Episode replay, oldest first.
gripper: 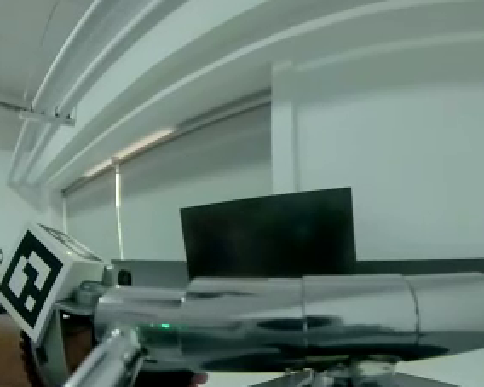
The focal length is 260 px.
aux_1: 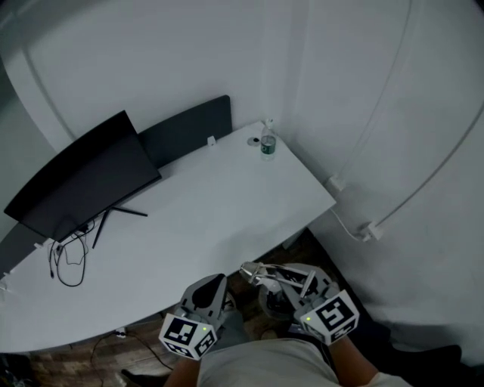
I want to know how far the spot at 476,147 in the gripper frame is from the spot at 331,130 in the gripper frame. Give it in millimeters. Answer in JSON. {"value_mm": 470}
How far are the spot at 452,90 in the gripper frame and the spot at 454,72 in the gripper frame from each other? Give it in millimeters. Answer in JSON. {"value_mm": 66}
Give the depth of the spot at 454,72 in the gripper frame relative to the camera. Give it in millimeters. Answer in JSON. {"value_mm": 583}
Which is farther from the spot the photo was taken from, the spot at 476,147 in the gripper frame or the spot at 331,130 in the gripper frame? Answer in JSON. {"value": "spot at 331,130 in the gripper frame"}
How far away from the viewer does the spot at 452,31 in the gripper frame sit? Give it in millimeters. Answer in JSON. {"value_mm": 591}
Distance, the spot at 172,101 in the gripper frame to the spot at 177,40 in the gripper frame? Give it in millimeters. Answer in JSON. {"value_mm": 302}
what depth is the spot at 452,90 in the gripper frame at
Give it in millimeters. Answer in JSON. {"value_mm": 584}
